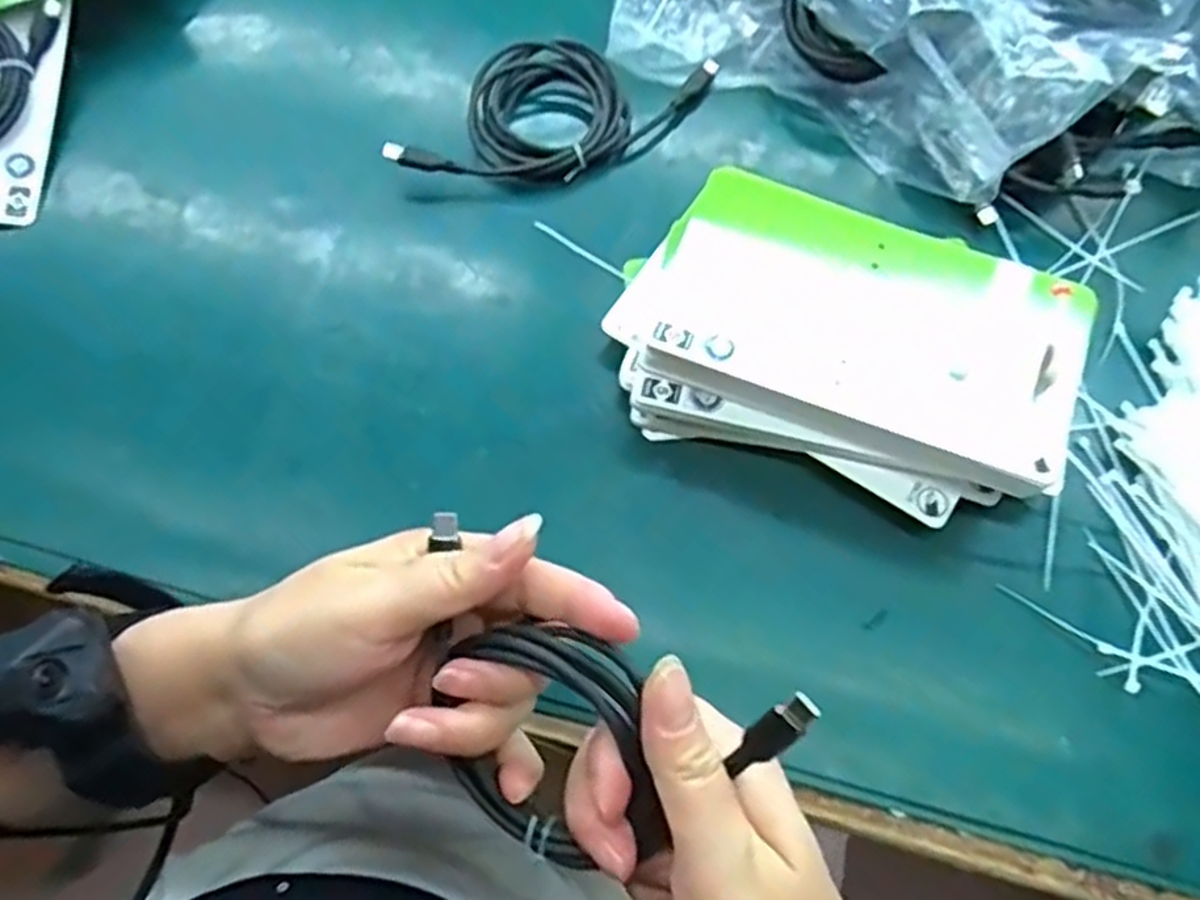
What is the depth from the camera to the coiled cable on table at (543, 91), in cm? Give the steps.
Edge pixels: (382, 154), (717, 63)
Physical size across the line of sight ~ 18.9 cm
Apparent size = sqrt((717 - 382)**2 + (154 - 63)**2) = 347 px
Focal length ~ 860 px
Distance = focal length * physical size / apparent size = 860 * 18.9 / 347 = 46.8 cm
